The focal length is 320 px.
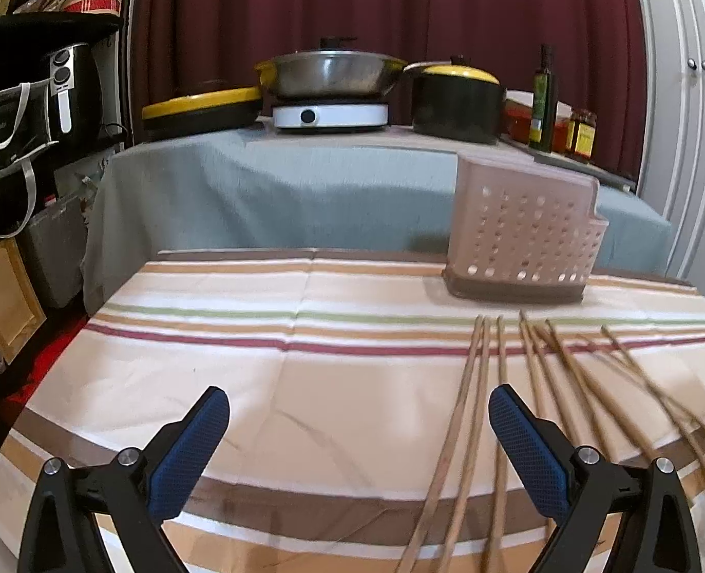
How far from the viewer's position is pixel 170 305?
1.050 ft

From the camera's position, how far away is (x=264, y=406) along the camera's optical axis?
0.21 meters

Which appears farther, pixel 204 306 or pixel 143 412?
pixel 204 306

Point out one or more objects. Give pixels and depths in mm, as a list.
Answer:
- grey-covered counter (308, 185): 501 mm
- oil bottle (545, 98): 508 mm
- perforated pale plastic utensil holder (524, 231): 283 mm
- steel pan (329, 72): 492 mm
- striped tablecloth (308, 380): 235 mm

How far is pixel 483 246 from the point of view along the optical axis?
30.0 cm

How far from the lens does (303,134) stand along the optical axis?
1.952ft

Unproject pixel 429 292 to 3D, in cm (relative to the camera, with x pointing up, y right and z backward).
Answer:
(-0.6, 8.5, -34.4)

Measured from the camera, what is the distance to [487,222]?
286mm

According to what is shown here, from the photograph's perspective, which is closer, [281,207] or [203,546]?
[203,546]

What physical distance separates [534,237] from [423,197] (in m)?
0.24

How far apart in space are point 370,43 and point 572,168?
2.366ft

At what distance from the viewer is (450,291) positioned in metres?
0.34

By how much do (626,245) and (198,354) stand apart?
2.543 feet

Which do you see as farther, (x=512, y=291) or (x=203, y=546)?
(x=512, y=291)

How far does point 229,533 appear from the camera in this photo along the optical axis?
0.13 metres

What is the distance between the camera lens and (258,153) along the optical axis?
51.8cm

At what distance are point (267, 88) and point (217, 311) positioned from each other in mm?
515

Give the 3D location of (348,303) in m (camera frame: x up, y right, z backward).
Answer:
(-0.017, -0.004, -0.325)
